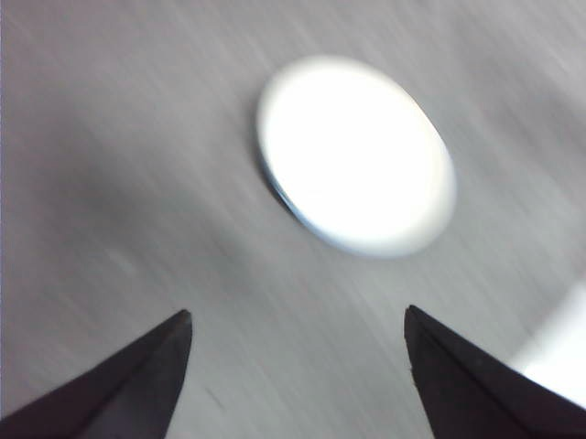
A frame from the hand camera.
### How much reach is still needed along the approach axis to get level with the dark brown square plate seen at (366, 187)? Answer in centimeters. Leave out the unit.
no dark brown square plate in this image

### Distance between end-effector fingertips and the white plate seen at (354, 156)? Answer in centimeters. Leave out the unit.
33.6

